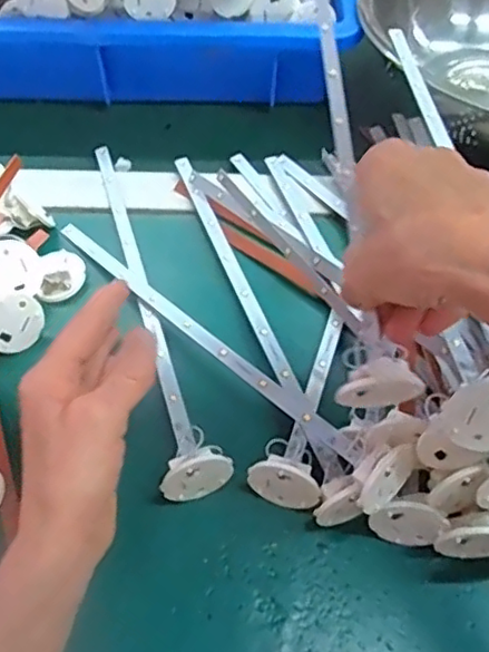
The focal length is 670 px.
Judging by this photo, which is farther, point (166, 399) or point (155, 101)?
point (155, 101)

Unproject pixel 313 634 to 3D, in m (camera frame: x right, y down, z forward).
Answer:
(0.034, 0.152, 0.331)

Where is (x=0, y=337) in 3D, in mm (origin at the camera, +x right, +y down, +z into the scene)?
(-151, 7, 409)

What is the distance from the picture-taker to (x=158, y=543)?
1.164ft

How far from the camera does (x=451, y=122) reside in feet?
1.573

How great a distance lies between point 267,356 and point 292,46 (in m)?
0.258

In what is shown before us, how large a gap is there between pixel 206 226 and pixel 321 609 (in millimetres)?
259

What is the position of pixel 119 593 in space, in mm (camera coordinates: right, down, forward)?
(-64, 138, 341)

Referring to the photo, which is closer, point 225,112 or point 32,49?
point 32,49

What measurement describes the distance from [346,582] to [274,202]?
0.269m

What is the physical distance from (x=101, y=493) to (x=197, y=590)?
3.49 inches

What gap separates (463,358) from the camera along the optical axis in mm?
322

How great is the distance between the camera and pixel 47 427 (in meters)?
0.302

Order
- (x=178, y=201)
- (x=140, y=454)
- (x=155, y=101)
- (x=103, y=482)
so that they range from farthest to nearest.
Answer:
(x=155, y=101) → (x=178, y=201) → (x=140, y=454) → (x=103, y=482)

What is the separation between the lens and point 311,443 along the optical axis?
14.62 inches

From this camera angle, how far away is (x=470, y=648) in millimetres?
331

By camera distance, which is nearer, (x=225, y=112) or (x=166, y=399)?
(x=166, y=399)

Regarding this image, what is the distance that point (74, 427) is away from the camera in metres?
0.295

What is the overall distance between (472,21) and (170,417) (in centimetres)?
43.1

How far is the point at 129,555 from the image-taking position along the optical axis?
35.0 cm

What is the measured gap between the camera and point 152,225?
48.1 centimetres

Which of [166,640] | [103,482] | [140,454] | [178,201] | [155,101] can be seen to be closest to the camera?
[103,482]

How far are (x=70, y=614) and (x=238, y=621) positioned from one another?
0.085 metres
